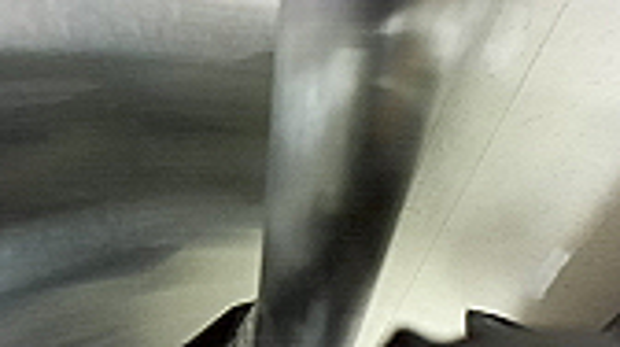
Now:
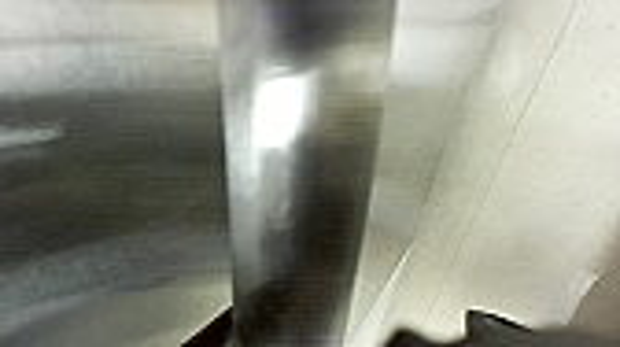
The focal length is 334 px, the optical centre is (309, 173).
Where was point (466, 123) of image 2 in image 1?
[466, 87]
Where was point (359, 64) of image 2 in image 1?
moved
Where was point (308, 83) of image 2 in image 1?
moved
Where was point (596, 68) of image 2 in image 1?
[603, 31]
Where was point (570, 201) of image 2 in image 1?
[563, 169]
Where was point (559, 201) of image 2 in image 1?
[552, 169]
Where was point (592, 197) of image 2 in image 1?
[585, 165]
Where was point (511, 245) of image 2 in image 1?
[500, 212]
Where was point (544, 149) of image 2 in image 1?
[542, 116]
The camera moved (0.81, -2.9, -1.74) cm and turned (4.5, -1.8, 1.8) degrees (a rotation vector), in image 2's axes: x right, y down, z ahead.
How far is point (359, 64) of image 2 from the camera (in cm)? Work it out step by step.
Match in image 1: it moved, so can't triangulate
Depth by eye ≈ 7.2 cm
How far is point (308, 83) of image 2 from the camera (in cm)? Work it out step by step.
Match in image 1: it moved, so can't triangulate
Depth by eye ≈ 6.8 cm
